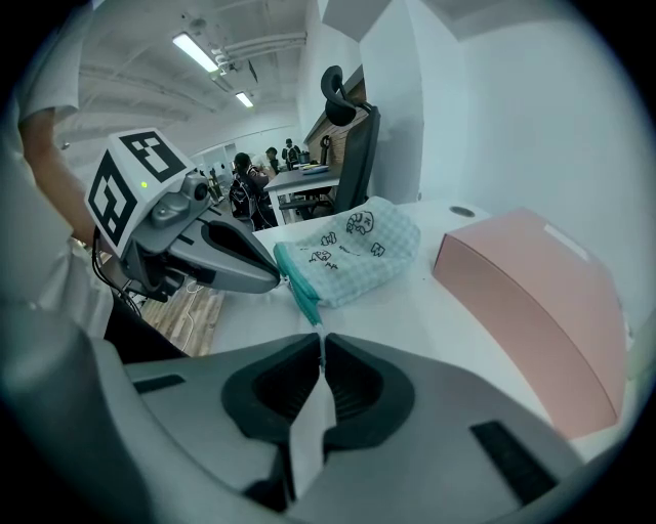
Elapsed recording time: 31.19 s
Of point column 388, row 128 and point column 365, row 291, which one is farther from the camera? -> point column 388, row 128
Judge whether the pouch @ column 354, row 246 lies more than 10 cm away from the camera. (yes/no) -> yes
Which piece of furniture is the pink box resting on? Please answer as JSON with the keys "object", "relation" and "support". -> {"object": "pink box", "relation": "on", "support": "white table"}
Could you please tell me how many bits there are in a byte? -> Eight bits
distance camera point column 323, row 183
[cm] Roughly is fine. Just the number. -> 102
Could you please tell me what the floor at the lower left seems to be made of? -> The floor seems to be made of wood or wood-look planks.
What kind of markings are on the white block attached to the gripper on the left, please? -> Black and white square fiducial markers
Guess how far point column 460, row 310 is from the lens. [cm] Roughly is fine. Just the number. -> 13
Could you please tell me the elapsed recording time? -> The elapsed recording time is 31.19 s.
